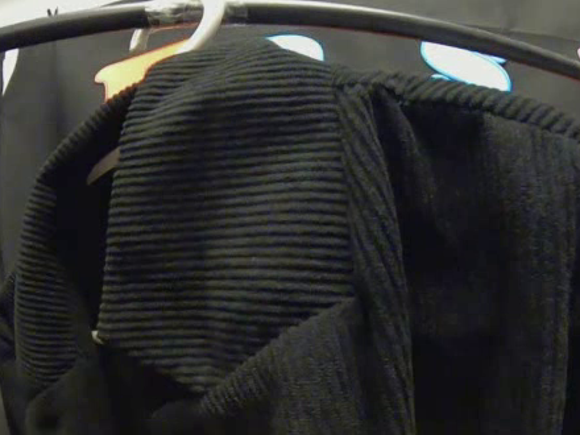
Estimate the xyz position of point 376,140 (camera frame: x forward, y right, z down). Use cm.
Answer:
(12.5, 2.6, -2.7)

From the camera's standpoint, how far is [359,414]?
0.334 ft

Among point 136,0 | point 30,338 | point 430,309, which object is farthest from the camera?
point 136,0

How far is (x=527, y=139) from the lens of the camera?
0.107 meters

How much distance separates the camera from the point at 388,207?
0.391 ft

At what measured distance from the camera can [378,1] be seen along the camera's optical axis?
37.09 inches

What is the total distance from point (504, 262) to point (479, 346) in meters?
0.028

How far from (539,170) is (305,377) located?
0.094 meters

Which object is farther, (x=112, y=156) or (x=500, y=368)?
(x=112, y=156)

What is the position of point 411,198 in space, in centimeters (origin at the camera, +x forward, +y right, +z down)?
(12.3, 3.6, -0.7)

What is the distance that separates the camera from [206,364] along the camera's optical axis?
12.9 centimetres

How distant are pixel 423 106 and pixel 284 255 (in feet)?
0.224

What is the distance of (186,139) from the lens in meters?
0.142

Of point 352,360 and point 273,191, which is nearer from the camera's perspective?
point 352,360

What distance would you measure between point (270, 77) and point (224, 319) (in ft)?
0.305

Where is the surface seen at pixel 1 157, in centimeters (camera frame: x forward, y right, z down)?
(104.9, -85.9, -25.0)

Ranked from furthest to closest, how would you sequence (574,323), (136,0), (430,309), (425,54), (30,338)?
1. (136,0)
2. (425,54)
3. (30,338)
4. (430,309)
5. (574,323)

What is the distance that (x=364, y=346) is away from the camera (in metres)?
0.110

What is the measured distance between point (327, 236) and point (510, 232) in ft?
0.172

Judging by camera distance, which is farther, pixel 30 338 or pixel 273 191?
pixel 30 338

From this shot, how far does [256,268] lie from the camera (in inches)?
4.89

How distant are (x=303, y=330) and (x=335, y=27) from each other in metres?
0.196

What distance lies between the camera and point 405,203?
124 mm
